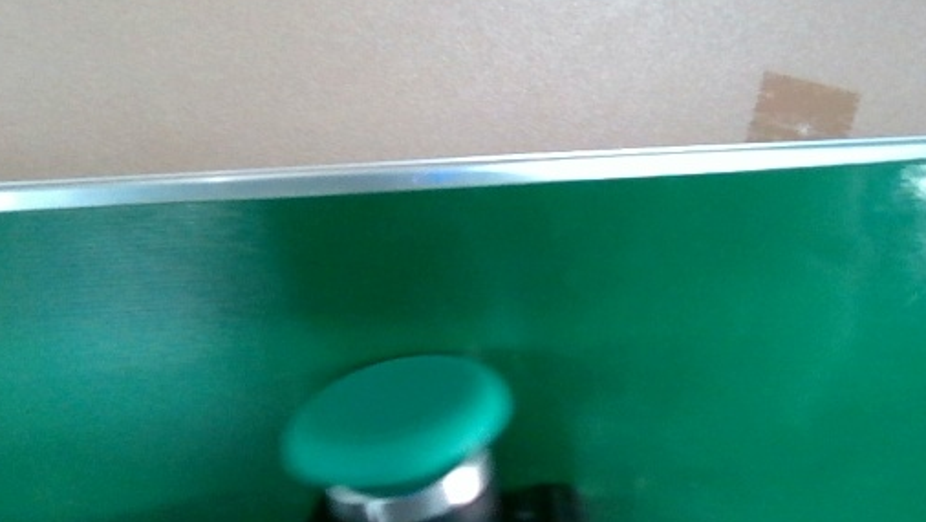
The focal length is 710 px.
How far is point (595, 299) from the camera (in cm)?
14.8
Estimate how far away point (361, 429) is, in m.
0.13
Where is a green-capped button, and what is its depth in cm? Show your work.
Pixel: (388, 425)
Edge pixels: (284, 463), (508, 388)
Size in pixels = √((508 − 284)² + (463 − 388)²) = 236 px
True size ≈ 4.5 cm
Depth = focal length × true size ÷ size in pixels = 710 × 4.5 ÷ 236 = 13.5 cm
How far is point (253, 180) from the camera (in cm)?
13.9
